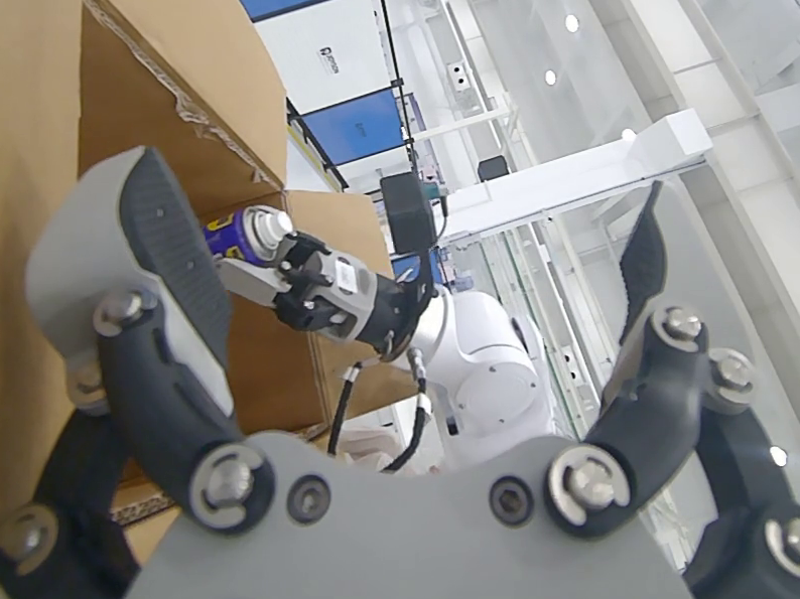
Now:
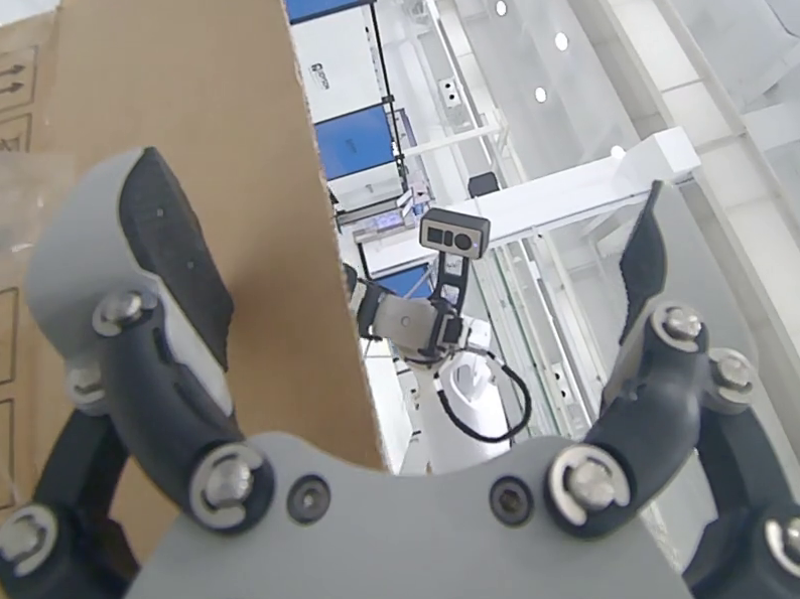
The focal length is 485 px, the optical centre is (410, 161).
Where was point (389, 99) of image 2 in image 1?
[398, 82]
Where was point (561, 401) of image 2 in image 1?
[571, 382]
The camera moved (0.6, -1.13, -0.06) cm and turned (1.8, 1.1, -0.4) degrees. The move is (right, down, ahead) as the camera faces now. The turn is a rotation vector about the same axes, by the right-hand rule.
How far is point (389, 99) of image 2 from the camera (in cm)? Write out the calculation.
Match in image 1: (398, 82)
Lens distortion: small
Without the rotation = (398, 82) rotated by (-1.8, -1.1, 0.4) degrees = (389, 97)
Disparity in y = 97 - 99 = -2 px, too small to triangulate
Depth by eye ~ 412.5 cm
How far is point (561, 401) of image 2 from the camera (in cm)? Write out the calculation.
Match in image 1: (571, 382)
Lens distortion: small
Without the rotation = (571, 382) rotated by (-1.8, -1.1, 0.4) degrees = (561, 400)
Disparity in y = 400 - 401 = -1 px, too small to triangulate
Depth by eye ~ 657.8 cm
